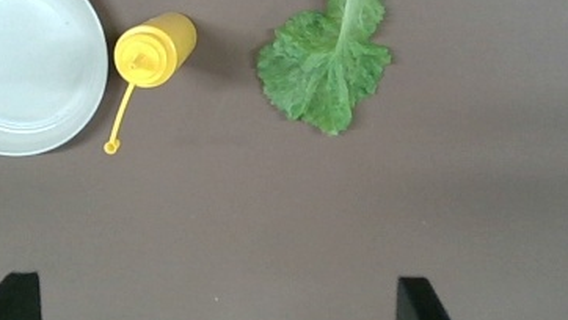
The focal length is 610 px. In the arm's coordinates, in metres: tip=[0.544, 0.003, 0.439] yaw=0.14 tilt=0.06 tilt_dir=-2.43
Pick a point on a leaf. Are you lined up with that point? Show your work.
Leaf: at (320, 66)
Spot straight below the gripper: (270, 66)
Gap right in the picture ~ 0.049 m
Gap up in the picture ~ 0.000 m
Picture right, in the arm's axes = (cos(yaw), sin(yaw)) = (cos(0.14), sin(0.14)) = (0.990, 0.140)
Picture up, in the arm's axes = (-sin(yaw), cos(yaw)) = (-0.140, 0.990)
Move = gap right * picture right + gap up * picture up = 0.049 * (0.990, 0.140) + 0.000 * (-0.140, 0.990) = (0.049, 0.007) m
Goal = tip + move = (0.544, 0.003) + (0.049, 0.007) = (0.593, 0.010) m
Length of the move = sqrt(0.049**2 + 0.007**2) = 0.049 m
Lined up (within 0.02 m)? 0.049 >= 0.02, so no
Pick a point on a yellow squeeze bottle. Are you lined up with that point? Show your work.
Yellow squeeze bottle: at (151, 50)
Spot straight below the gripper: (270, 66)
Gap right in the picture ~ -0.082 m
Gap up in the picture ~ 0.033 m
Picture right, in the arm's axes = (cos(yaw), sin(yaw)) = (cos(0.14), sin(0.14)) = (0.990, 0.140)
Picture up, in the arm's axes = (-sin(yaw), cos(yaw)) = (-0.140, 0.990)
Move = gap right * picture right + gap up * picture up = -0.082 * (0.990, 0.140) + 0.033 * (-0.140, 0.990) = (-0.086, 0.021) m
Goal = tip + move = (0.544, 0.003) + (-0.086, 0.021) = (0.458, 0.024) m
Length of the move = sqrt((-0.086)**2 + 0.021**2) = 0.089 m
Lined up (within 0.02 m)? 0.089 >= 0.02, so no
